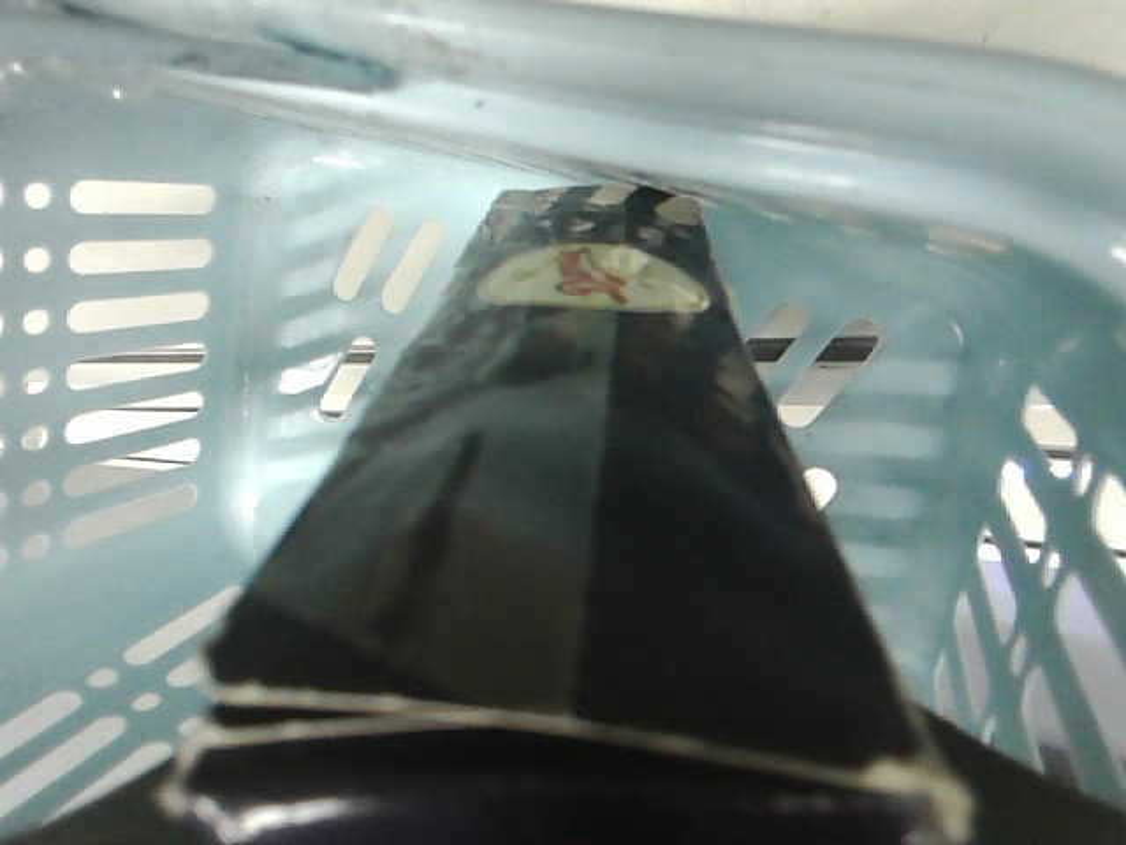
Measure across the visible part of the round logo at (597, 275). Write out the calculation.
Real size: about 2.9 cm
Opposite edges: (492, 270), (700, 281)
Size in the image = sqrt((700 - 492)^2 + (281 - 270)^2) = 208 px
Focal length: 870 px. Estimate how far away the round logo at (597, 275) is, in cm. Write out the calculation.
Depth = focal length * real size / size in the image = 870 * 2.9 / 208 = 12.1 cm
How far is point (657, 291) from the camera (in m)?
0.112
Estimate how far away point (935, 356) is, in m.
0.217
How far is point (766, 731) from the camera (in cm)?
6.1
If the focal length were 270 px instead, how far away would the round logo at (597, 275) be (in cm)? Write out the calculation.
Depth = focal length * real size / size in the image = 270 * 2.9 / 208 = 3.8 cm
